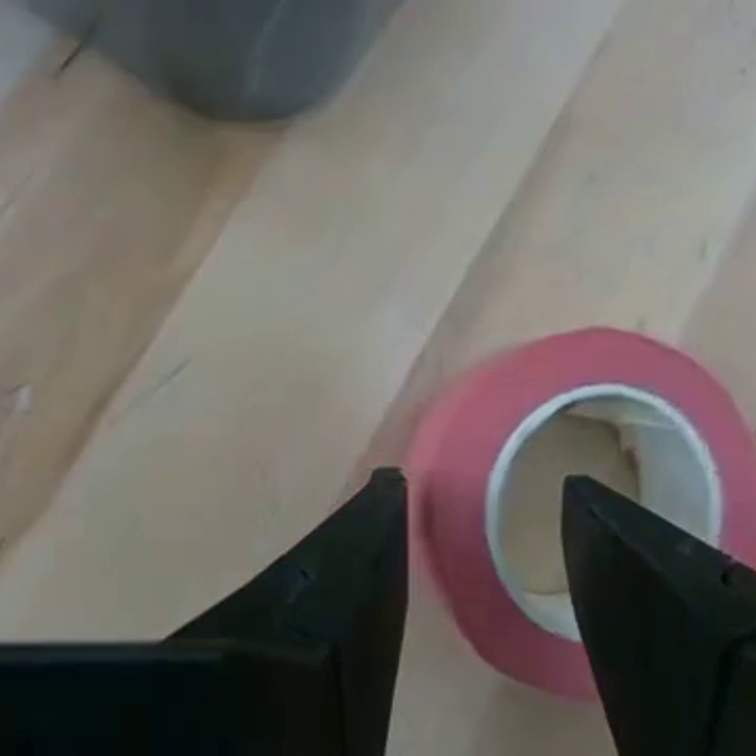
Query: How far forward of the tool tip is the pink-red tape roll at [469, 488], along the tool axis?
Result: 0.9 centimetres
